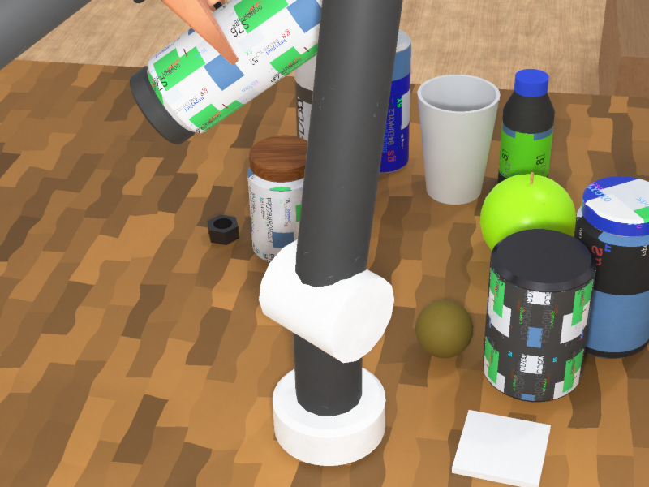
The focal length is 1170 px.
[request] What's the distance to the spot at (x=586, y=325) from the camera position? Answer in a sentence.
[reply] It's 83.9 cm away.
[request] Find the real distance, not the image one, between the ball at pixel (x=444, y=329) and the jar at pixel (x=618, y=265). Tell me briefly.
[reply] Estimated: 13.6 cm.
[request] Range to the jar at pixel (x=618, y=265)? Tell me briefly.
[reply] Estimated at 84.3 cm.
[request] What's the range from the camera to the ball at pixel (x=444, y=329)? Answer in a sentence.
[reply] Its depth is about 87.8 cm.
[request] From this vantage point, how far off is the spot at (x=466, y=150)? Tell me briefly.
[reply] About 104.1 cm from the camera.
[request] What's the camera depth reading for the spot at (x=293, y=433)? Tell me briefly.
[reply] Around 80.4 cm.
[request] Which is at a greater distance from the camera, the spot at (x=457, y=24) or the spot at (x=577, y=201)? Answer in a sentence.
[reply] It's the spot at (x=457, y=24).
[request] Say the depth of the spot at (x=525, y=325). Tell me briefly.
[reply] Close to 82.0 cm.
